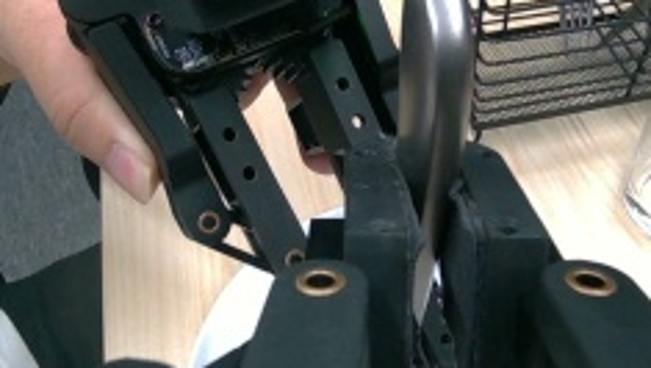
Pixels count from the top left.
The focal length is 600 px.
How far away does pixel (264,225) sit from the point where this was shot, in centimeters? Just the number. 14.4
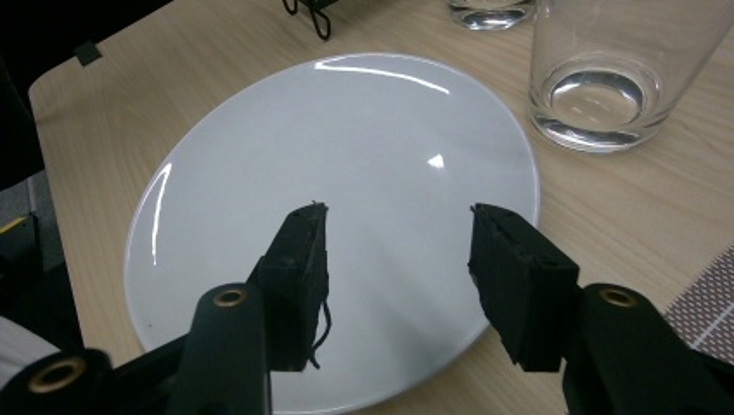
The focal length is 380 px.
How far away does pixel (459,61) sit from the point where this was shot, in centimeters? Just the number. 24.7
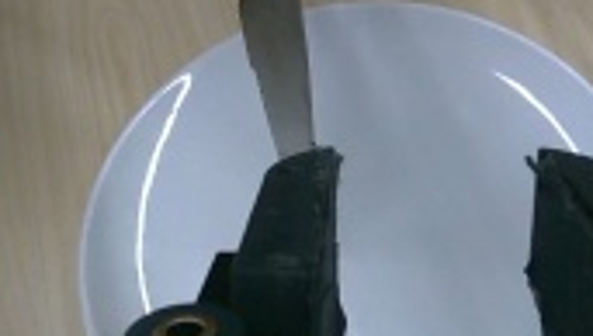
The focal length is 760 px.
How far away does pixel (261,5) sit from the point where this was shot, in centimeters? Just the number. 15.5
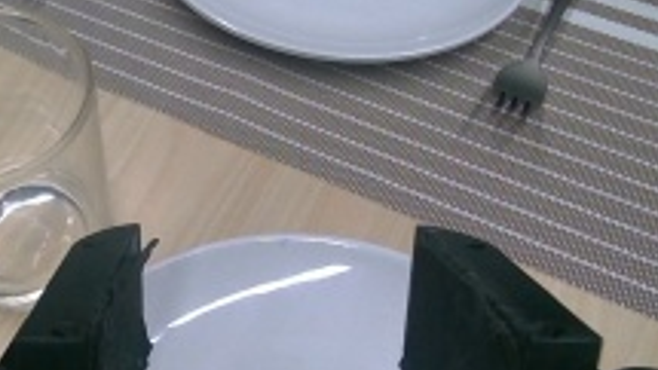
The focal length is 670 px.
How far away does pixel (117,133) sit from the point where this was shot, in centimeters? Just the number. 28.9
